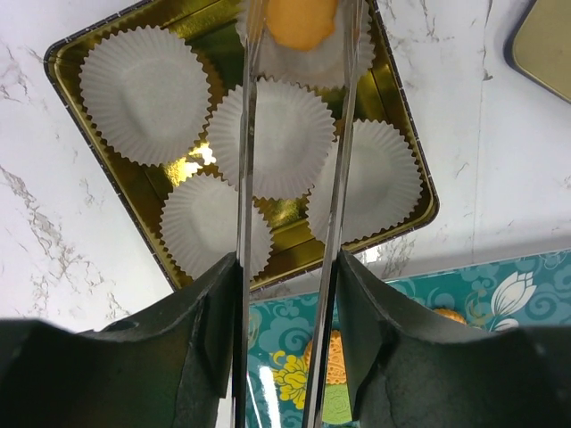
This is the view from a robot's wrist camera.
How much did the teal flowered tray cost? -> Can't tell from the photo
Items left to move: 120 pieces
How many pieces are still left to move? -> 120 pieces
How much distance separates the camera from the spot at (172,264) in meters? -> From where the picture was taken, the spot at (172,264) is about 0.222 metres away.
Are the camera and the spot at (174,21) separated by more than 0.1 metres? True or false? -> True
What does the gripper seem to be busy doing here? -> Moving a round orange item
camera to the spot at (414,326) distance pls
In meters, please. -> The distance from the camera to the spot at (414,326) is 0.073 metres.
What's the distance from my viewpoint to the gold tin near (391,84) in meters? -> From where the picture was taken, the gold tin near (391,84) is about 0.199 metres away.
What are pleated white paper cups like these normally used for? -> Holding cupcakes or small baked treats
